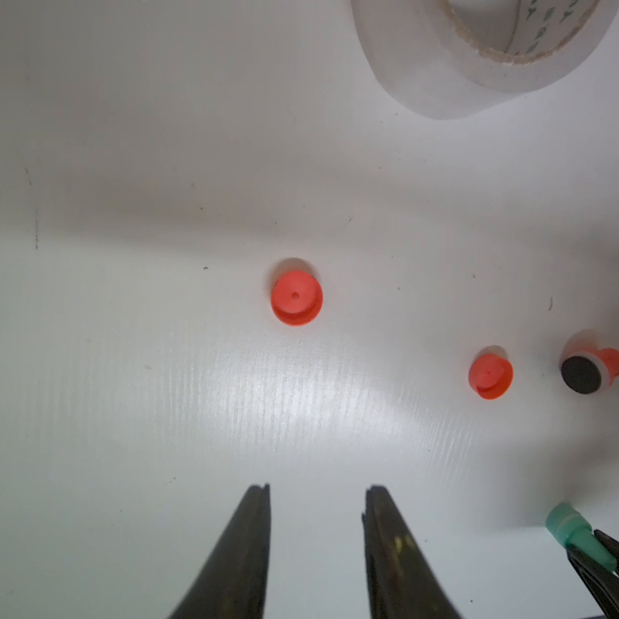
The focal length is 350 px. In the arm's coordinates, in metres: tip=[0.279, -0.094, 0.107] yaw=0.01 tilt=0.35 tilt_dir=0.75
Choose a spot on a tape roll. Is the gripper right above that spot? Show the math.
Tape roll: pixel (462, 54)
Spot straight below the gripper: (271, 366)
Error right in the picture: about 0.064 m
Error up in the picture: about 0.125 m
Picture right, in the arm's axes = (cos(yaw), sin(yaw)) = (cos(0.01), sin(0.01)) = (1.000, 0.010)
Picture up, in the arm's axes = (-sin(yaw), cos(yaw)) = (-0.010, 1.000)
Move = error right * picture right + error up * picture up = 0.064 * (1.000, 0.010) + 0.125 * (-0.010, 1.000) = (0.063, 0.126) m
New position = tip + move = (0.279, -0.094) + (0.063, 0.126) = (0.342, 0.032) m
Length of the move = sqrt(0.063^2 + 0.126^2) = 0.141 m
Lined up (within 0.02 m)? 0.141 >= 0.02, so no
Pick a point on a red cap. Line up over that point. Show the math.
Red cap: pixel (297, 293)
Spot straight below the gripper: (271, 366)
Error right in the picture: about 0.013 m
Error up in the picture: about 0.038 m
Picture right, in the arm's axes = (cos(yaw), sin(yaw)) = (cos(0.01), sin(0.01)) = (1.000, 0.010)
Picture up, in the arm's axes = (-sin(yaw), cos(yaw)) = (-0.010, 1.000)
Move = error right * picture right + error up * picture up = 0.013 * (1.000, 0.010) + 0.038 * (-0.010, 1.000) = (0.013, 0.038) m
New position = tip + move = (0.279, -0.094) + (0.013, 0.038) = (0.292, -0.056) m
Length of the move = sqrt(0.013^2 + 0.038^2) = 0.040 m
Lined up before moving (within 0.02 m)? 0.040 >= 0.02, so no
